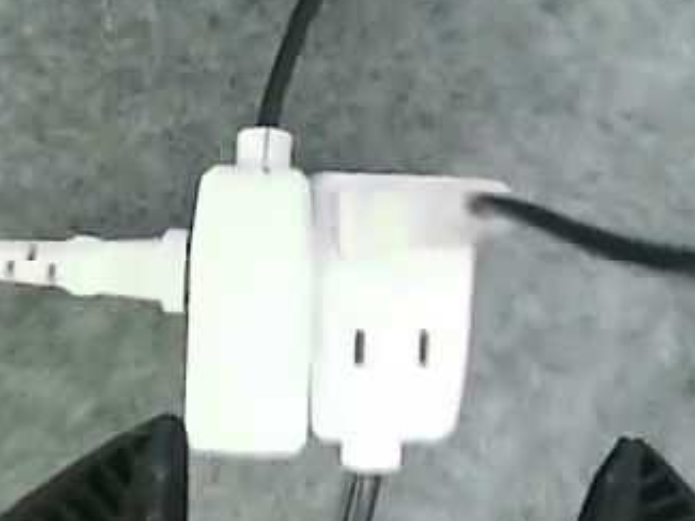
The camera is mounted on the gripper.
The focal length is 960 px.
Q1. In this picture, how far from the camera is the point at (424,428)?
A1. 18 centimeters

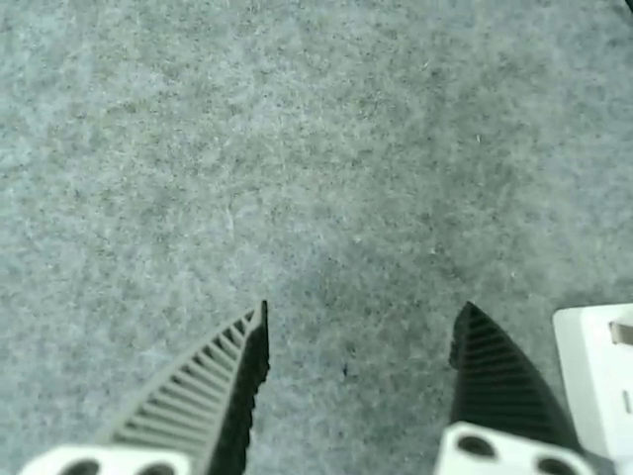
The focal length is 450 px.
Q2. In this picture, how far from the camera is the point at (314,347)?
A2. 16 centimeters

